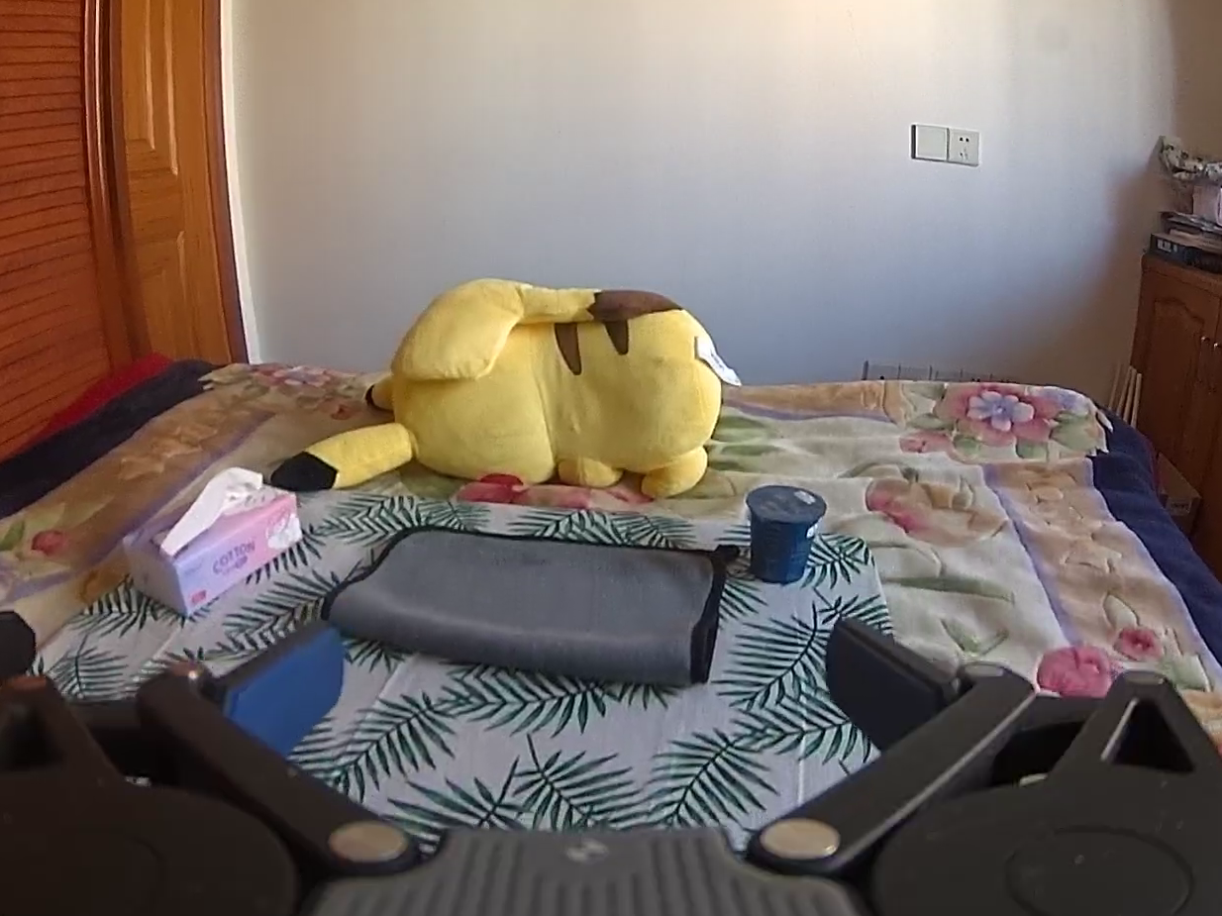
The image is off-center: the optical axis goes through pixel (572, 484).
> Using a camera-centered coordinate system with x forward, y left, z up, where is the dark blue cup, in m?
(0.589, -0.163, -0.052)
